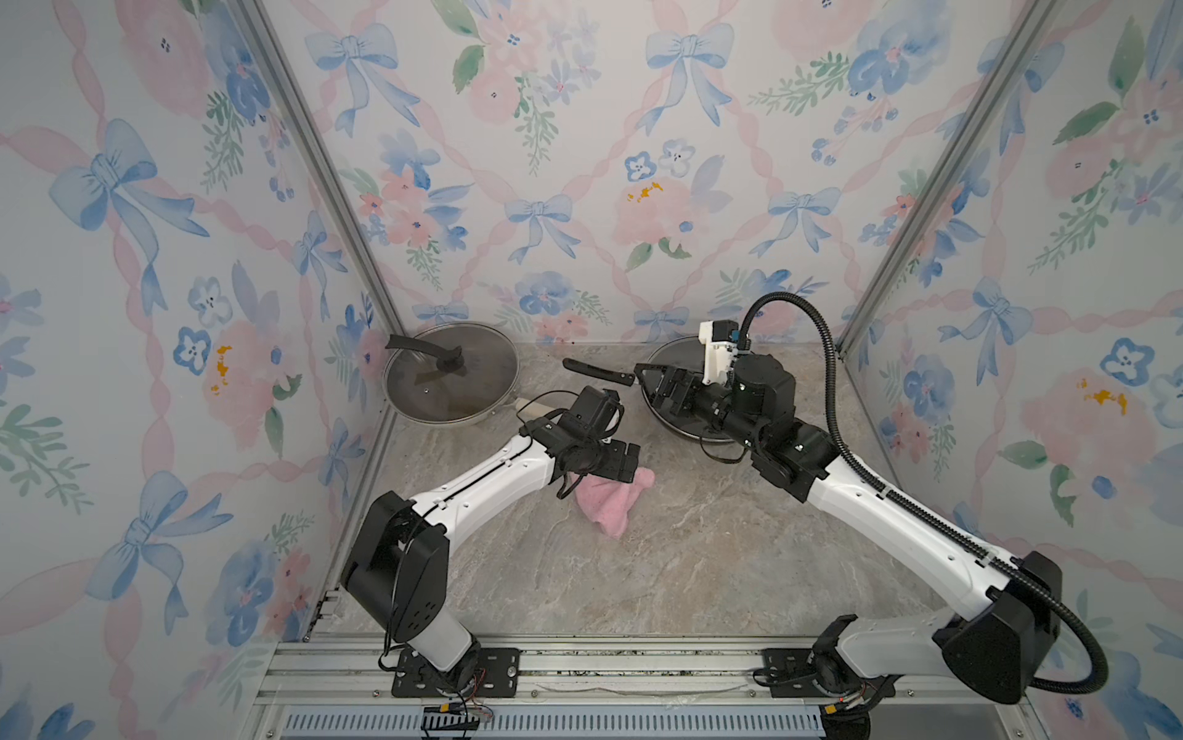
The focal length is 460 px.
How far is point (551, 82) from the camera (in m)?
0.81
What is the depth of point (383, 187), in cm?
93.7
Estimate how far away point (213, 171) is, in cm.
64.0
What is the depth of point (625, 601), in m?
0.83
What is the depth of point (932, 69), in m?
0.78
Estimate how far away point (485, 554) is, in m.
0.89
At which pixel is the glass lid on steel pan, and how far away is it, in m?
(440, 371), 1.037 m
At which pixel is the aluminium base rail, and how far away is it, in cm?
(545, 689), 74.5 cm
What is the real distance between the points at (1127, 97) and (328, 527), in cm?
144.6
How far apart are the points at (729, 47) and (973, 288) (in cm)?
61.3
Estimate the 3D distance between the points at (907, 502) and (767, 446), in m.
0.15
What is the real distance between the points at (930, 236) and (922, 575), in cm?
80.5
